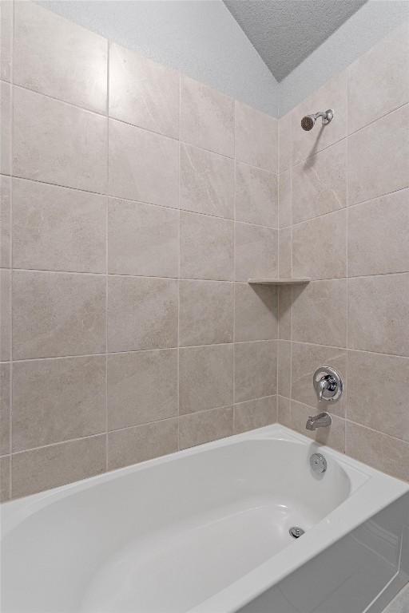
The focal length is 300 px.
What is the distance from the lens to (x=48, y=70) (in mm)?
1067

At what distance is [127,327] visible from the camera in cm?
123

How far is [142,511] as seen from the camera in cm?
123

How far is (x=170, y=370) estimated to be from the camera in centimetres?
133

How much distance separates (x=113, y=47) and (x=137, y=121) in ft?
0.89

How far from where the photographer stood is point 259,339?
1.61 meters

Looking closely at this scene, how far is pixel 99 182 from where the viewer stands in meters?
1.16

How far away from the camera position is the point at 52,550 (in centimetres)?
101

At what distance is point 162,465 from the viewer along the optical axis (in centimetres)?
128

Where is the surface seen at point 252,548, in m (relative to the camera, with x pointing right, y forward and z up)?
(0.19, 1.24, -0.99)

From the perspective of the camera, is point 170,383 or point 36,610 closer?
point 36,610

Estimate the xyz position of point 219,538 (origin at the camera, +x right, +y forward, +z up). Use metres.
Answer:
(0.06, 1.28, -0.98)

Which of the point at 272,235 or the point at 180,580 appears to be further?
the point at 272,235

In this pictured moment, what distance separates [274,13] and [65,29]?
0.98 metres

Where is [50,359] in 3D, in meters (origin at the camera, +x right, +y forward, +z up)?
(-0.55, 1.09, -0.19)

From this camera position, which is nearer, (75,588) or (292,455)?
(75,588)

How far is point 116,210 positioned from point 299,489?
1491 millimetres

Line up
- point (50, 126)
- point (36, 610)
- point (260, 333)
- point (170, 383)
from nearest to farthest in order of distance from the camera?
point (36, 610), point (50, 126), point (170, 383), point (260, 333)

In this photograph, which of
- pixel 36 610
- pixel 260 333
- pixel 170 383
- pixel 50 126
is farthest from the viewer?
pixel 260 333

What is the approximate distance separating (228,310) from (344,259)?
0.57m

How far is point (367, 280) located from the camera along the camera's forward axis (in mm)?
1252

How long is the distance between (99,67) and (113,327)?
99 centimetres

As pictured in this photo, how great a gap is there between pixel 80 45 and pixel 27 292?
930mm
